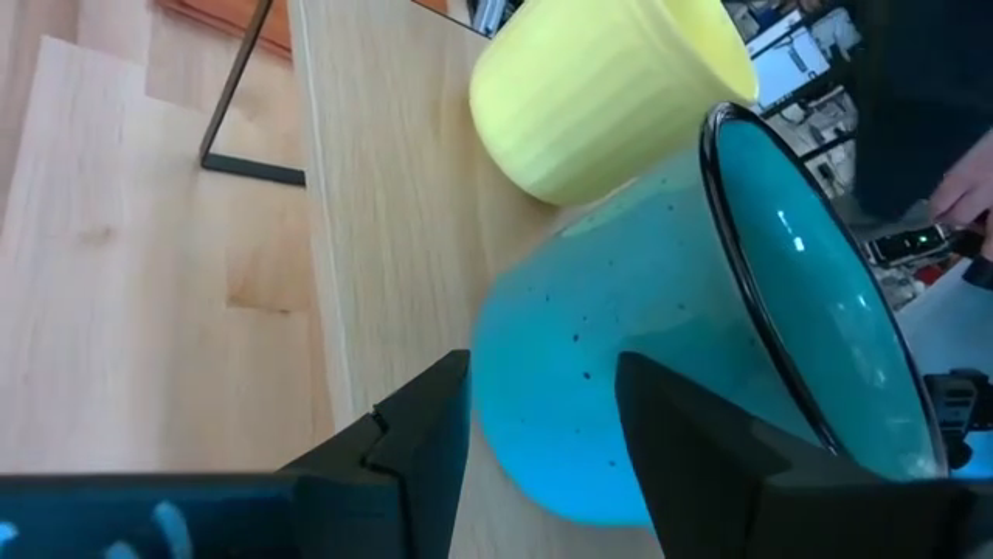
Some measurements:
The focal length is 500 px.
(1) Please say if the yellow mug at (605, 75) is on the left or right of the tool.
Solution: right
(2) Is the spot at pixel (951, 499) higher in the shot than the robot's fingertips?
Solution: no
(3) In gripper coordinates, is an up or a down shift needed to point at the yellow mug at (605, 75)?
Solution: up
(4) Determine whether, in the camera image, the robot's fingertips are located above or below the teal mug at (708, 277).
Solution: below
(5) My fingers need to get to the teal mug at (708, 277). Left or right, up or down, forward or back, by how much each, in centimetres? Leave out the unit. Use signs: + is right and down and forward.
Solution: (2.9, -2.5, -0.8)
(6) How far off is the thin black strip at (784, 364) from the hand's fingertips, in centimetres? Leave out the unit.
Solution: 4.6
